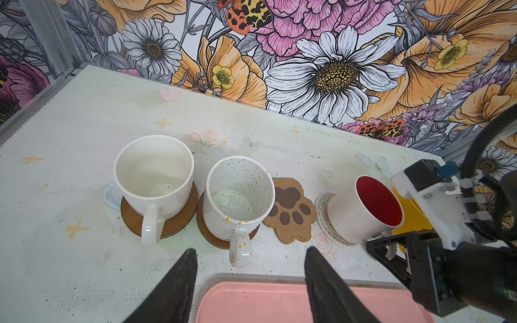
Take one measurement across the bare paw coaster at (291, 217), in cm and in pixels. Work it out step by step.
Real size ~ 12.5 cm
Edge pixels: (284, 243), (298, 182)
Size in pixels = sqrt((298 - 284)**2 + (243 - 182)**2) = 63 px
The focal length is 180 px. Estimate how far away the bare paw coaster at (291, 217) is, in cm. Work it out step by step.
Distance from the camera = focal length * real size / size in pixels = 180 * 12.5 / 63 = 35.7 cm
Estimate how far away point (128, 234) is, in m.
0.26
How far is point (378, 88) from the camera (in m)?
0.49
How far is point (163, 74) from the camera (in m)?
0.47
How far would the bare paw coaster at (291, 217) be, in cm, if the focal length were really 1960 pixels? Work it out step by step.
Distance from the camera = focal length * real size / size in pixels = 1960 * 12.5 / 63 = 388.9 cm
